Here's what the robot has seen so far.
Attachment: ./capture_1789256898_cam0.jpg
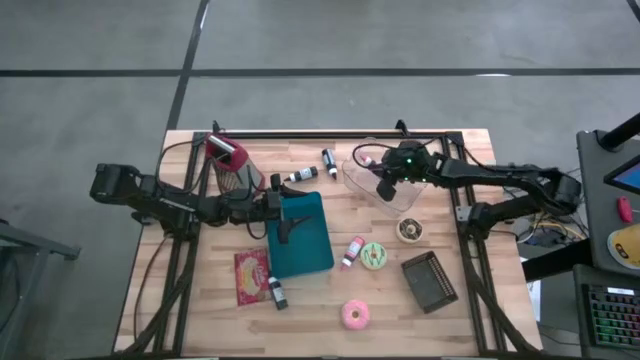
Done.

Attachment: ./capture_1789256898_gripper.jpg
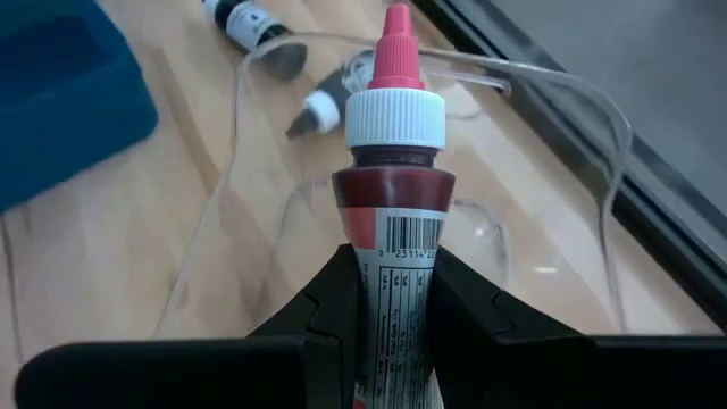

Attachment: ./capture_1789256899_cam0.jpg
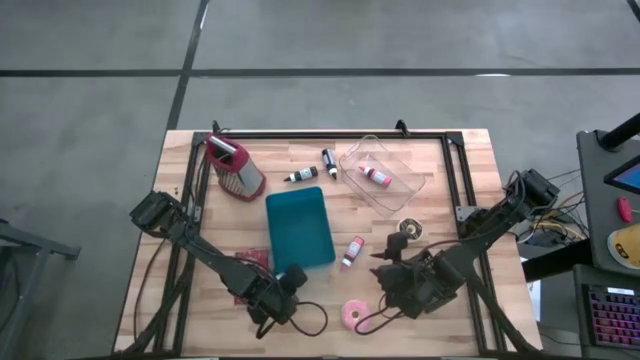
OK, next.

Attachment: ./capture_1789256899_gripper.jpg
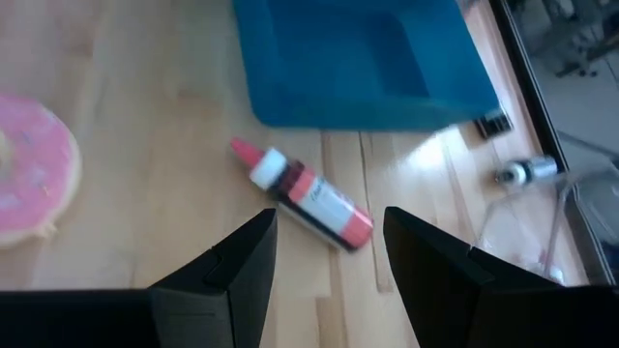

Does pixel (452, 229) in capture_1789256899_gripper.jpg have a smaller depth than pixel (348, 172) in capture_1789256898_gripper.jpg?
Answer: No.
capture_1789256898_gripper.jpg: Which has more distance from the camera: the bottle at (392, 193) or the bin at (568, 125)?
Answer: The bin.
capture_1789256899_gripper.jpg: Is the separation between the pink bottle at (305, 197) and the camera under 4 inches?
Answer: No.
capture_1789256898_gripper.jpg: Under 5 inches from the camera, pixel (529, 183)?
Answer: No.
